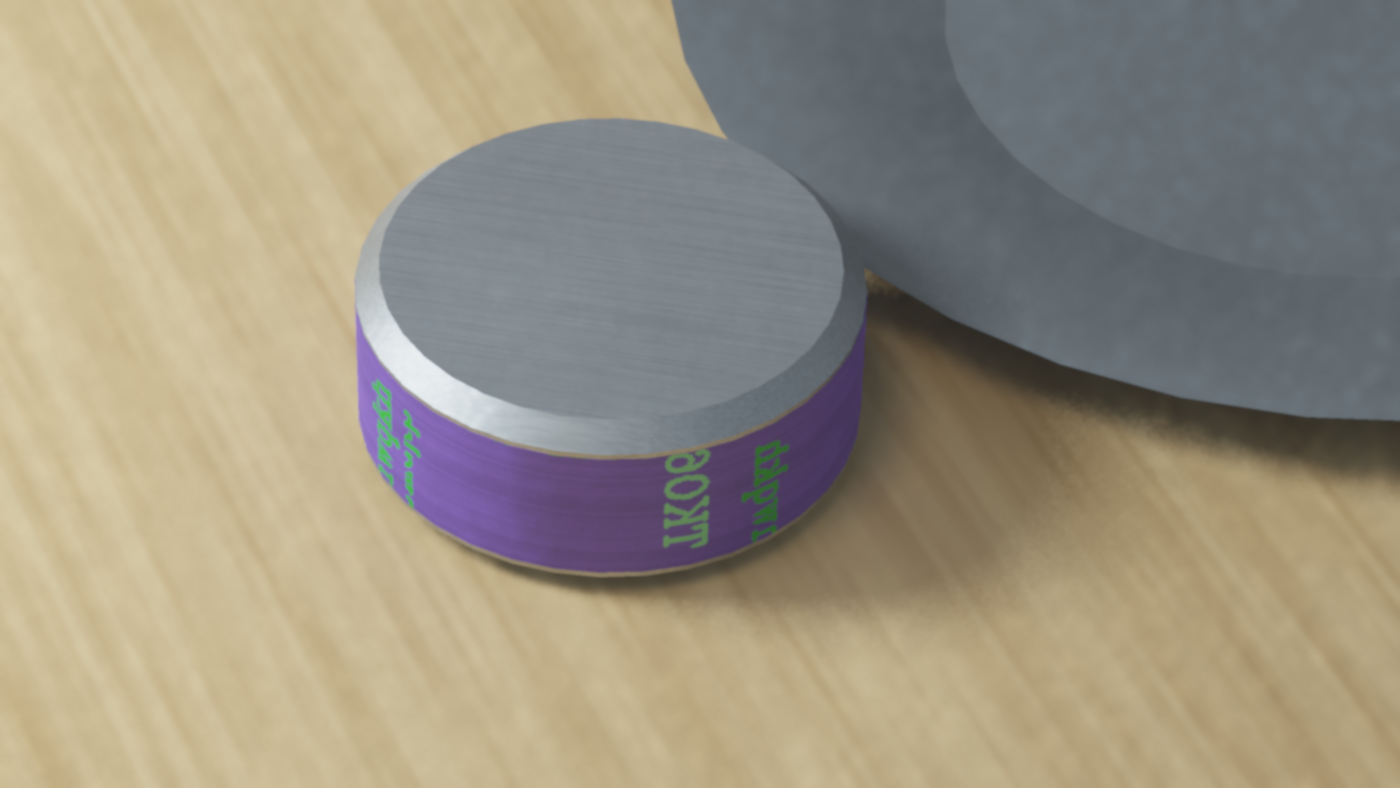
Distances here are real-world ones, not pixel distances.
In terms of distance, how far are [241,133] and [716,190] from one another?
0.353 ft

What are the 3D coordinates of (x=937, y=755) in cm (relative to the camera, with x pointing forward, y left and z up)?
(81.6, -3.8, -5.7)

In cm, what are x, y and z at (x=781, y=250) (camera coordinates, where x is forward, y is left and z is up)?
(85.3, -1.4, 2.4)

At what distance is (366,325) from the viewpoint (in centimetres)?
84.2

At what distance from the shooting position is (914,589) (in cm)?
84.4

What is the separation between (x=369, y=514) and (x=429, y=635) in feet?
0.100

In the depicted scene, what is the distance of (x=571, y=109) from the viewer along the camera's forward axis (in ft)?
3.070

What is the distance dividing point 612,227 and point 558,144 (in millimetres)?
24

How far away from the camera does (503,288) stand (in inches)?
33.25

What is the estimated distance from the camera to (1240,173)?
920 millimetres

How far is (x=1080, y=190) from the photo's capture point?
0.915 meters

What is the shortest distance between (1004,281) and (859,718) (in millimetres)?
97

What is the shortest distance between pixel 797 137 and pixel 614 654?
4.75 inches

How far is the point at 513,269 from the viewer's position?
84.8 centimetres

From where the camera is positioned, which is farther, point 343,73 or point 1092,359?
point 343,73

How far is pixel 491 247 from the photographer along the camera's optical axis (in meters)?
0.852

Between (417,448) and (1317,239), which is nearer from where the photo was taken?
(417,448)

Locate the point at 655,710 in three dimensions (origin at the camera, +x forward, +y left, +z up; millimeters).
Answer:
(822, 7, -51)

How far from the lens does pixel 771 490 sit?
0.839 m

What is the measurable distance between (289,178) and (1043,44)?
142mm
